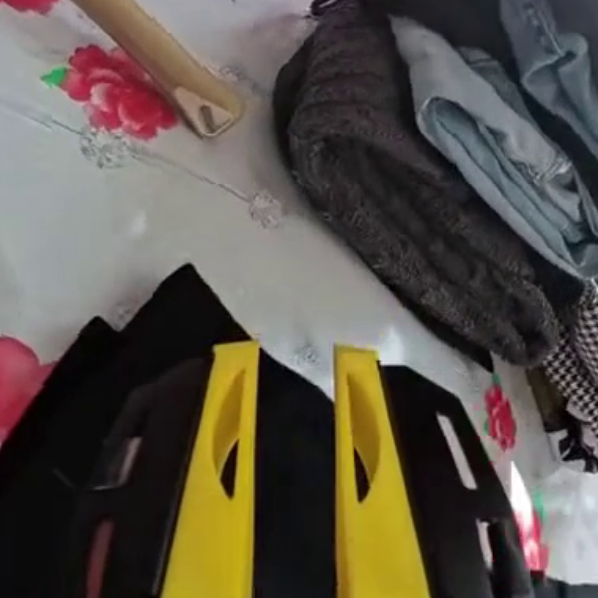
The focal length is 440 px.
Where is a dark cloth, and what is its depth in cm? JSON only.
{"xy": [342, 112], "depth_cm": 26.2}
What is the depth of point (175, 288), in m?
0.239
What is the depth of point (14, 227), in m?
0.186
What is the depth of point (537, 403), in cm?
56.4
